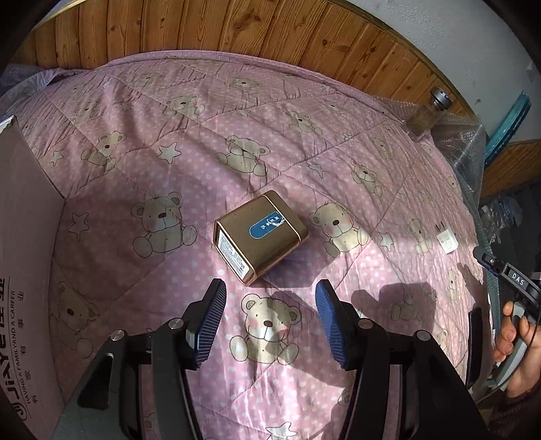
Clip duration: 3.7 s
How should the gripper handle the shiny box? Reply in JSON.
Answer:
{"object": "shiny brown-gold box", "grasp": "close the fingers on two opposite sides", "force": "gentle, to avoid denting it", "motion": "lift straight up"}
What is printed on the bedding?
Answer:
It is printed with teddy bears, stars and small pale dots.
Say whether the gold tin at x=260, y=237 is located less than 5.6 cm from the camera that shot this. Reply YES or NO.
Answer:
NO
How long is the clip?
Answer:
The clip lasts 3.7 s.
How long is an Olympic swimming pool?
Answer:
An Olympic swimming pool is 50 metres long.
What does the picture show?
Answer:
A black two-fingered gripper is poised over a shiny brown-gold box with a blue label, on a pink quilt printed with teddy bears, while a hand holds a device at the right edge.
